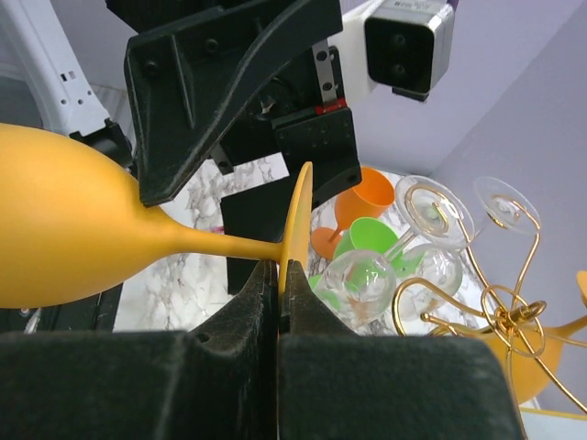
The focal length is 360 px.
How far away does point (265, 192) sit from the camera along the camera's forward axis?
0.243 meters

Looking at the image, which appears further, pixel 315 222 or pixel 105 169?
pixel 315 222

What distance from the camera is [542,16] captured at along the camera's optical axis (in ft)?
2.252

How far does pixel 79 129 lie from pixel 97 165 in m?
0.355

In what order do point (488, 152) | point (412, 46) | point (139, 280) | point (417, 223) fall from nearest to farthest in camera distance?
point (412, 46) → point (417, 223) → point (139, 280) → point (488, 152)

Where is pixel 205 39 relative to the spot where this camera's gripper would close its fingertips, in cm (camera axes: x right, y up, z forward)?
(-3.6, 10.3, 1.4)

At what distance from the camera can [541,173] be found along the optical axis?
708mm

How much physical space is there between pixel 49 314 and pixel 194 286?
18.2 cm

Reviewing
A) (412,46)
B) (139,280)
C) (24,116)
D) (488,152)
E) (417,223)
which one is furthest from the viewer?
(488,152)

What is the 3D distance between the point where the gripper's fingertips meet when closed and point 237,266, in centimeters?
7.2

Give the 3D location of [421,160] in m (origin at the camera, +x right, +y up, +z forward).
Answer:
(0.336, 0.166, 0.963)

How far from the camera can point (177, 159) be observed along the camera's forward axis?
0.459 ft

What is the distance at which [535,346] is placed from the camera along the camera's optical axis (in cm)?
27.6

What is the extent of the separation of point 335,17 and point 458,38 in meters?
0.673

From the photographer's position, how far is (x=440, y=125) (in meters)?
0.871

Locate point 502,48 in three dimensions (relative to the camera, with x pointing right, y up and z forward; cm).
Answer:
(42.1, 35.8, 72.7)

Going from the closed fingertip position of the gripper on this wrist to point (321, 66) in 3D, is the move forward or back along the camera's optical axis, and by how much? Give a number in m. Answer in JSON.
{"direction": "forward", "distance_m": 0.050}

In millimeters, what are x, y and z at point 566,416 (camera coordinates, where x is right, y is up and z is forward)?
(372, -267, 489)

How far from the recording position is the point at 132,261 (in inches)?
5.55

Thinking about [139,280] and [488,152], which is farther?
[488,152]

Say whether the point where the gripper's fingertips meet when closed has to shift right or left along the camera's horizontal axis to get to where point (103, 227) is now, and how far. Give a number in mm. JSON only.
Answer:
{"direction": "left", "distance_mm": 65}

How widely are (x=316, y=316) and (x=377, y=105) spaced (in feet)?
2.602

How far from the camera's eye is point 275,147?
0.805 feet

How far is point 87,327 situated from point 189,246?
0.396 m

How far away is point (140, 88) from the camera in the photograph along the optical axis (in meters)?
0.161

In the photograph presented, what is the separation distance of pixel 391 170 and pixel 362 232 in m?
0.483
